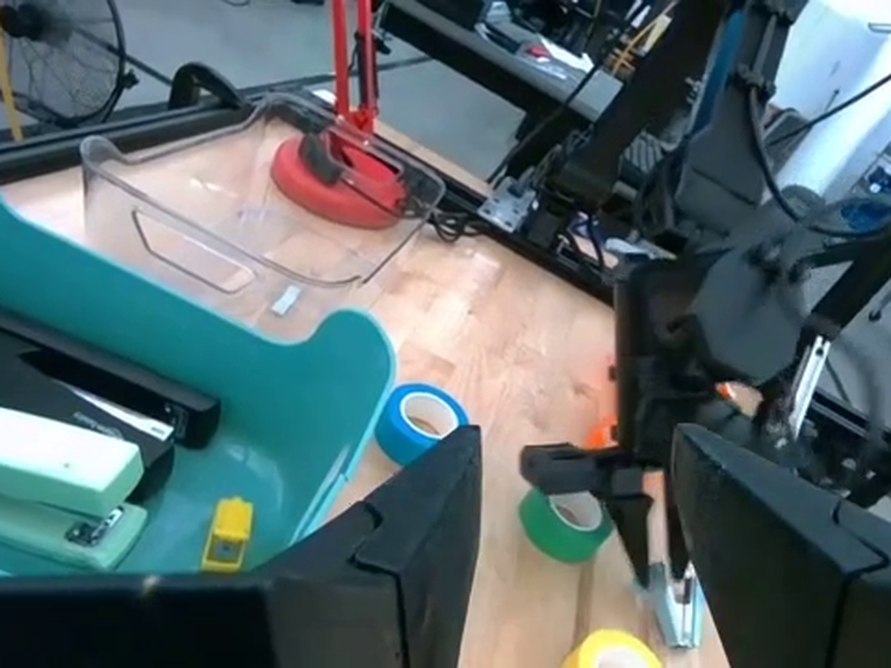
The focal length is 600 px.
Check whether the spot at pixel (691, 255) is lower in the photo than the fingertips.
no

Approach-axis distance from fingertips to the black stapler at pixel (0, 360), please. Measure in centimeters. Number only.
16.8

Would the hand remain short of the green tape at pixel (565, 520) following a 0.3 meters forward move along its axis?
no

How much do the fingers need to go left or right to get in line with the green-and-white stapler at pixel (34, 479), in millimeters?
left: 203

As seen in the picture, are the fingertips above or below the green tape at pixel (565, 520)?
above

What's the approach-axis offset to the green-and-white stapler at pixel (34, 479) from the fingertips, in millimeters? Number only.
106

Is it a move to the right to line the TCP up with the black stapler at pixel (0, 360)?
no

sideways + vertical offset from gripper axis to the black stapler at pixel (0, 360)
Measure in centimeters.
left: 26.0 and down: 5.2

